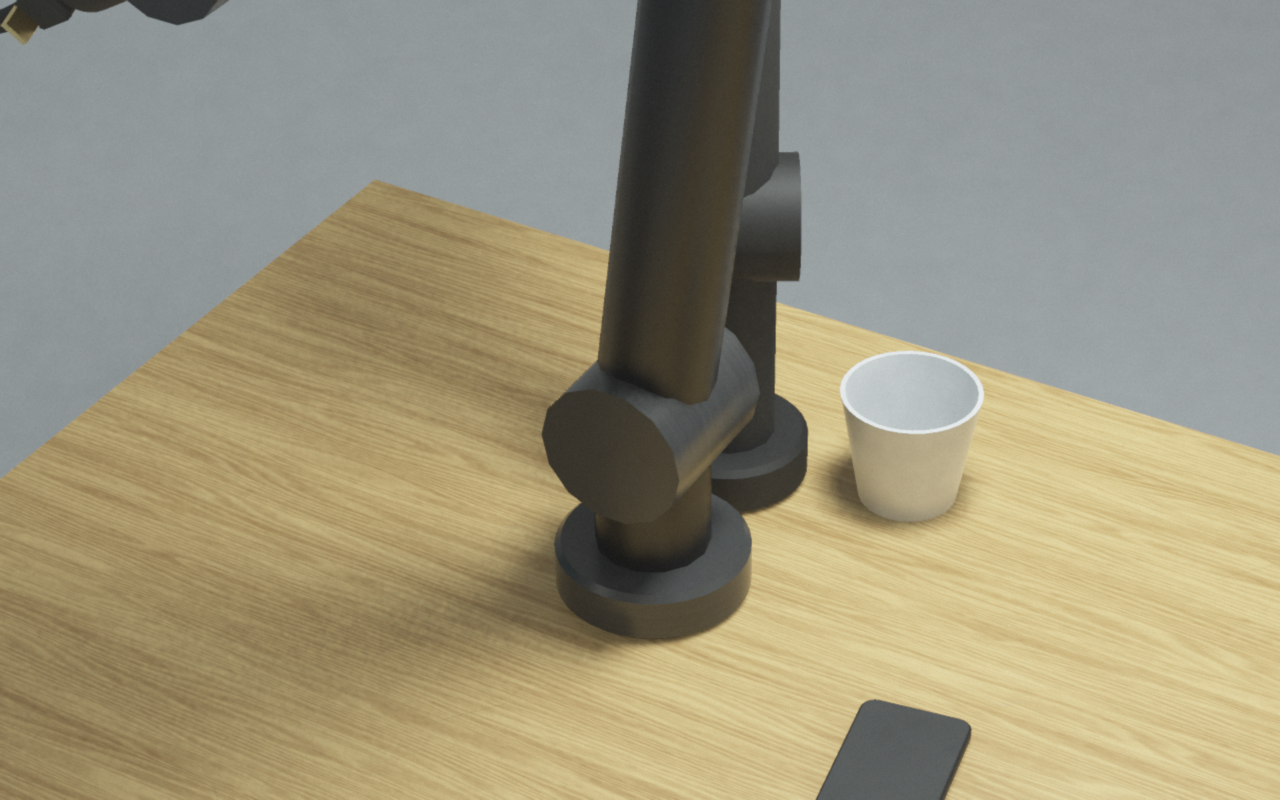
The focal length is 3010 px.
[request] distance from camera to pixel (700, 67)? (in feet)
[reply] 5.4 ft
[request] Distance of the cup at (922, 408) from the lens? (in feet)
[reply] 6.5 ft
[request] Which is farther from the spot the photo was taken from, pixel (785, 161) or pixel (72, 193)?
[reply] Pixel (72, 193)
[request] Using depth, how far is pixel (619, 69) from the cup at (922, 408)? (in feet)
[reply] 6.6 ft
